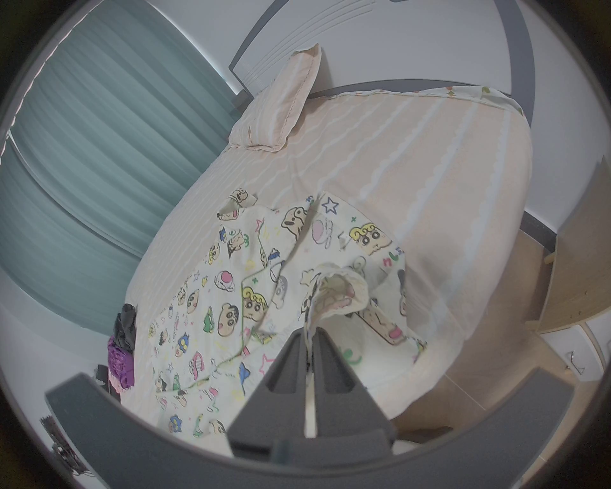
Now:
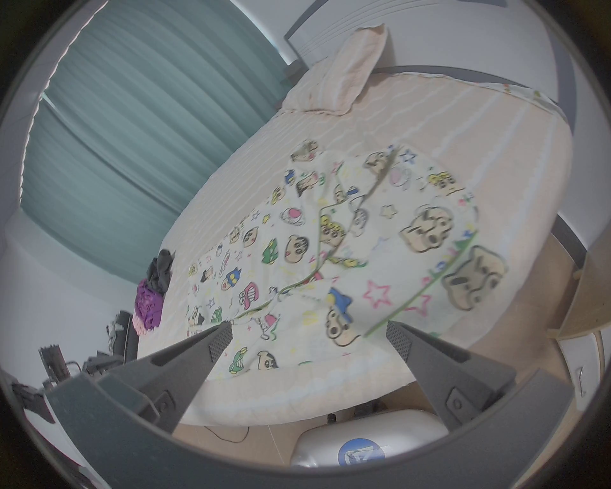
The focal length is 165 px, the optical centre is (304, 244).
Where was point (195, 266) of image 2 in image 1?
[153, 327]
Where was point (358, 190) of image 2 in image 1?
[278, 254]
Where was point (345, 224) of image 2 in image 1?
[266, 295]
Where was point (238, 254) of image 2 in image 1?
[185, 318]
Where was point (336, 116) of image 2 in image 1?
[271, 153]
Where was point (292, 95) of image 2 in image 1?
[236, 130]
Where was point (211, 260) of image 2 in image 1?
[165, 322]
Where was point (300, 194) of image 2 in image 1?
[230, 255]
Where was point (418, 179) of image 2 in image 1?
[340, 234]
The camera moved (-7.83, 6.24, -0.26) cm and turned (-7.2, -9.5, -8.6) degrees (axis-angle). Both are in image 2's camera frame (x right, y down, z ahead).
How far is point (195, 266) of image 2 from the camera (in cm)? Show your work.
Match in image 1: (153, 327)
Lens distortion: too large to triangulate
Estimated depth ≈ 45.4 cm
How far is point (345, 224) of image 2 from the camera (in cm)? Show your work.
Match in image 1: (266, 295)
Lens distortion: small
Without the rotation = (266, 295) rotated by (7.2, 9.5, 8.6) degrees = (289, 268)
Parallax in x = 289 - 345 = -56 px
Pixels from centre = 289 - 304 = -15 px
Depth = (focal length * move right - pixels from centre * move ahead) / parallax = (165 * (-7.83) - (-15) * (-0.26)) / (-56) = (-1291.95 - 3.9) / (-56) = -1295.85 / (-56) = 23.1 cm
